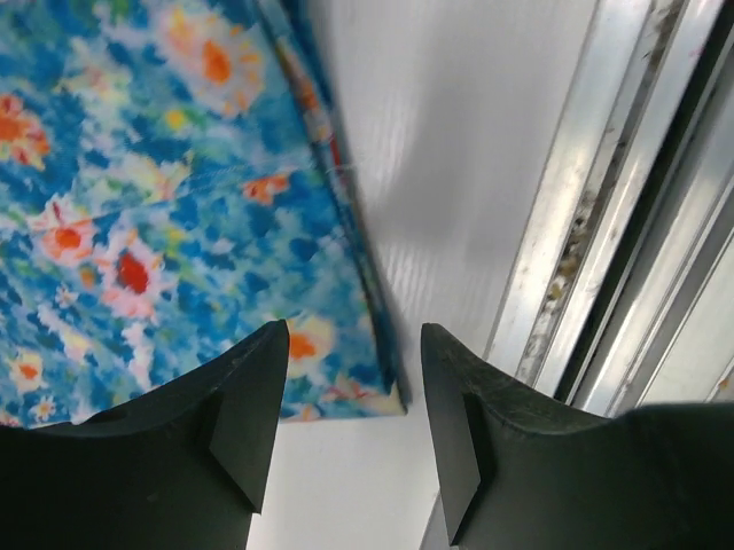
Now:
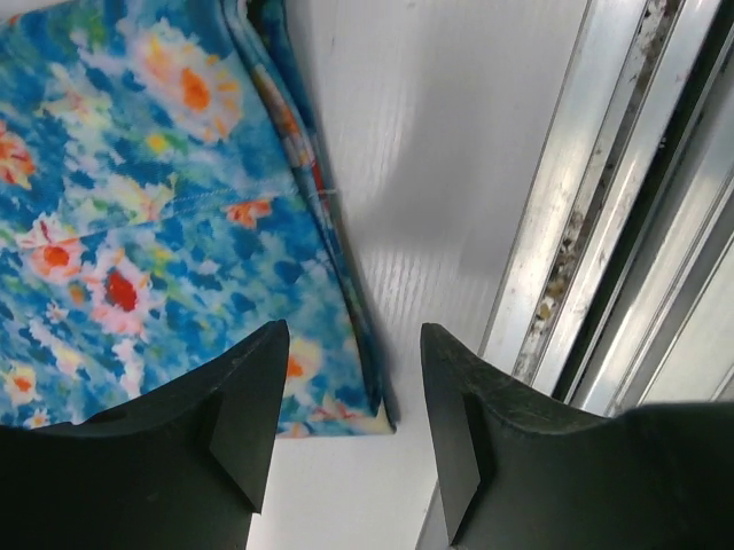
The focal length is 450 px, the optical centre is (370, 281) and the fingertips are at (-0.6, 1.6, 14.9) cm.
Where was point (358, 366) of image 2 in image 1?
[372, 343]
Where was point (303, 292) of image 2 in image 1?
[318, 270]
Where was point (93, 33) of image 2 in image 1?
[116, 6]
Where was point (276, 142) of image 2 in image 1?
[296, 115]
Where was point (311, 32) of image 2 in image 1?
[330, 10]
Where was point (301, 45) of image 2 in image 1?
[320, 21]
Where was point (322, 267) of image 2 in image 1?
[338, 243]
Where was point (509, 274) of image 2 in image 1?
[522, 252]
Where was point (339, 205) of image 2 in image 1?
[356, 182]
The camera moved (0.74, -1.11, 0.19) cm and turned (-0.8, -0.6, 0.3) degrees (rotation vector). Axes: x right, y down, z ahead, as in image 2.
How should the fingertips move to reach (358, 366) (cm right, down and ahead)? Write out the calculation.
In image 1: (372, 343)
Lens distortion: small
Corrected for the turn = (372, 343) rotated by (0.8, 0.6, -0.3) degrees = (377, 337)
Parallax in y = 337 − 366 = -29 px
Pixels from centre = 337 − 281 = 56 px
Depth = (focal length × move down − pixels from centre × move ahead) / parallax = (450 × (-1.11) − 56 × 0.19) / (-29) = (-499.5 − 10.64) / (-29) = -510.14 / (-29) = 17.6 cm
Right of the camera = (x − centre x) × depth / focal length = (358 − 370) × 17.6 / 450 = -0.5 cm
Down from the camera = (y − centre y) × depth / focal length = (366 − 281) × 17.6 / 450 = 3.3 cm
Offset = (right, down, depth) − fingertips = (-0.5, 3.3, 17.6) − (-0.6, 1.6, 14.9) = (0.1, 1.7, 2.7) cm
If I closed now, would that point be between the fingertips? no
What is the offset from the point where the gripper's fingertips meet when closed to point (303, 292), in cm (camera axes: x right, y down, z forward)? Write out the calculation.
In image 1: (318, 270)
Lens distortion: small
Corrected for the turn = (318, 270) rotated by (0.8, 0.6, -0.3) degrees = (323, 264)
Parallax in y = 264 − 292 = -28 px
Pixels from centre = 264 − 281 = -17 px
Depth = (focal length × move down − pixels from centre × move ahead) / parallax = (450 × (-1.11) − (-17) × 0.19) / (-28) = (-499.5 − (-3.23)) / (-28) = -496.27 / (-28) = 17.7 cm
Right of the camera = (x − centre x) × depth / focal length = (303 − 370) × 17.7 / 450 = -2.6 cm
Down from the camera = (y − centre y) × depth / focal length = (292 − 281) × 17.7 / 450 = 0.4 cm
Offset = (right, down, depth) − fingertips = (-2.6, 0.4, 17.7) − (-0.6, 1.6, 14.9) = (-2.0, -1.2, 2.8) cm
If I closed now, would that point be between the fingertips? no
